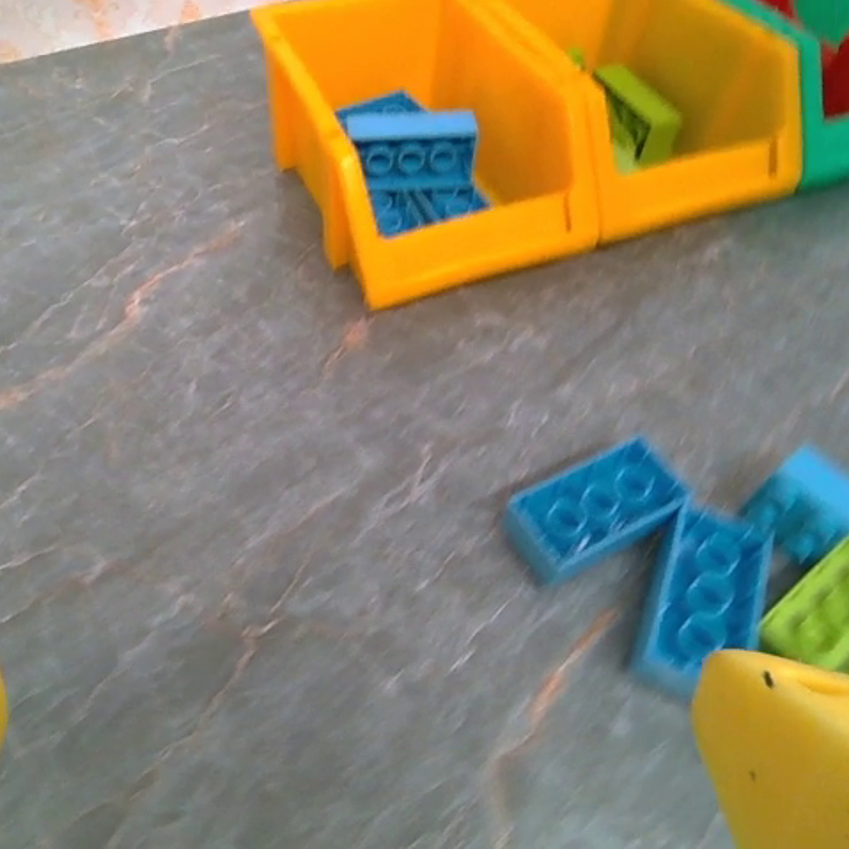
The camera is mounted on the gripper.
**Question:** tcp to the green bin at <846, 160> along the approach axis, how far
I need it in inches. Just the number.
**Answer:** 13

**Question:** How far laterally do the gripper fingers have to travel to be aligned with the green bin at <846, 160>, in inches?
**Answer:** right by 10

